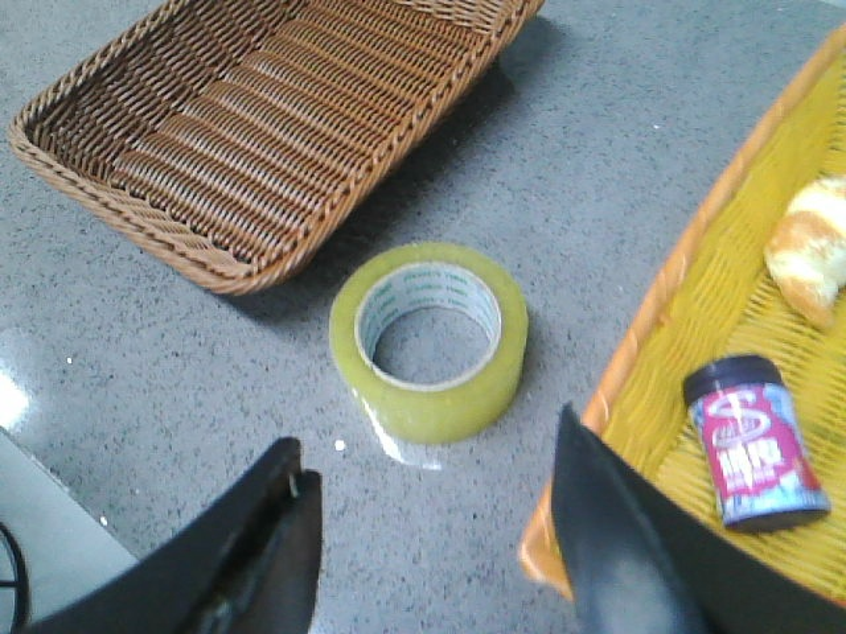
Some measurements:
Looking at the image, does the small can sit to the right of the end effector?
yes
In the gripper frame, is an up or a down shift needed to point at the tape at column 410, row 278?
down
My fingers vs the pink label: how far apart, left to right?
right: 150 mm
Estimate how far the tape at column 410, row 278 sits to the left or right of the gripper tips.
left: 10 mm
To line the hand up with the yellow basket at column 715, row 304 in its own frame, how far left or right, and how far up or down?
right: 163 mm, down: 61 mm
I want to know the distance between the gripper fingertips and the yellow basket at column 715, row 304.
306 mm
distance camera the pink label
307 mm
